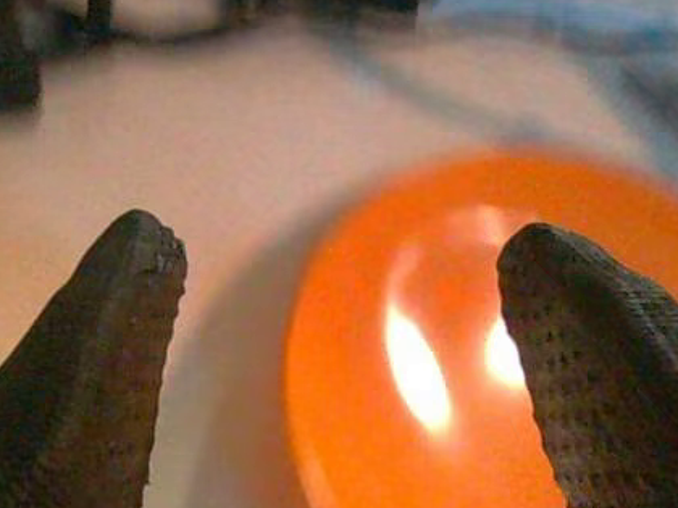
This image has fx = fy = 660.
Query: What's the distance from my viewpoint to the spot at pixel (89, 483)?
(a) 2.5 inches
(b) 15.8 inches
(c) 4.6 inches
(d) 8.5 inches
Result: a
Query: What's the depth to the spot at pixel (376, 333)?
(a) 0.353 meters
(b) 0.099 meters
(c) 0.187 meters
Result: c
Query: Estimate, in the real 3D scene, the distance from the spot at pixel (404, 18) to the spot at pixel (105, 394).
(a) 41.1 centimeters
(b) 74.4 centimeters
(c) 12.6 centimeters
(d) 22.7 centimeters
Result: a
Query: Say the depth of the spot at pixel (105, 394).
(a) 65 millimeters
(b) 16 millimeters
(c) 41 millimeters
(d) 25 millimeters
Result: a
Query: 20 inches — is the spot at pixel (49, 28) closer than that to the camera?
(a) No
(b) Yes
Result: b
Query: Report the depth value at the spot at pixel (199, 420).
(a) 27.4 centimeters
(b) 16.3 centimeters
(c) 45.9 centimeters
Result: b
